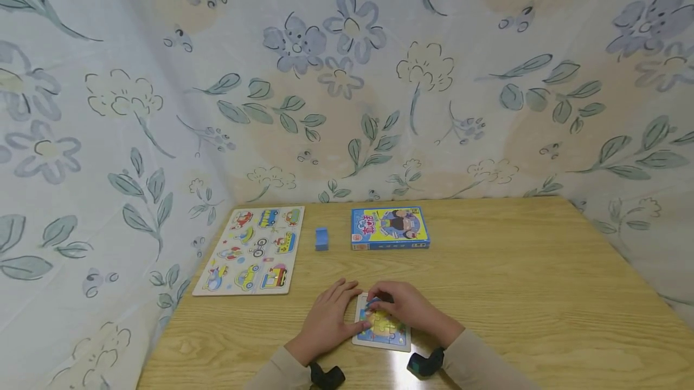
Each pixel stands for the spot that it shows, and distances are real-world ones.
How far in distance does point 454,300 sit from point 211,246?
24.23 inches

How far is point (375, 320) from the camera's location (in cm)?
50.6

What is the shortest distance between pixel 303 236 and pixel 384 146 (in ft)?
1.110

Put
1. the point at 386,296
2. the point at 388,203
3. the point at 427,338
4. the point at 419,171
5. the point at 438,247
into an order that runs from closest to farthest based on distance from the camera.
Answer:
the point at 427,338 < the point at 386,296 < the point at 438,247 < the point at 419,171 < the point at 388,203

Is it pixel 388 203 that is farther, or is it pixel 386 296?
pixel 388 203

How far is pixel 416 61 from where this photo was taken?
1.598 ft

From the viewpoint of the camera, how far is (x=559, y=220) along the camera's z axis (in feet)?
2.234

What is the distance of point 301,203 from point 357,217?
0.674 feet

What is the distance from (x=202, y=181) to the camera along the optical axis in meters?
0.663

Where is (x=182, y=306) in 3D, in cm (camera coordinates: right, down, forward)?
(-36.3, 27.6, 57.0)

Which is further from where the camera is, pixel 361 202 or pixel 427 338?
pixel 361 202

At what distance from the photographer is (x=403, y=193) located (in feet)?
2.453

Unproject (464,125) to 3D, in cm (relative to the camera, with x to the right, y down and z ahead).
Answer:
(27.4, -17.8, 58.4)

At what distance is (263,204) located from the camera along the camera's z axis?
79.2 centimetres

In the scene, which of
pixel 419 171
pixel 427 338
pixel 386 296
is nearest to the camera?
pixel 427 338

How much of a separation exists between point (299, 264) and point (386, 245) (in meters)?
0.218

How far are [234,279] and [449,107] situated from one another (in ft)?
2.148

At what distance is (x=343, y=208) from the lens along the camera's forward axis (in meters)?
0.784

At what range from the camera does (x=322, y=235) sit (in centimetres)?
66.7

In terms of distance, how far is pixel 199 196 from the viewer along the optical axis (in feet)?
2.146

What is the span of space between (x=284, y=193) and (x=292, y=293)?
327 mm

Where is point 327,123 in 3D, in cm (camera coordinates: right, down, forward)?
(-4.1, -18.7, 59.5)

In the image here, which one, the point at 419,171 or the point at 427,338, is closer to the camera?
the point at 427,338
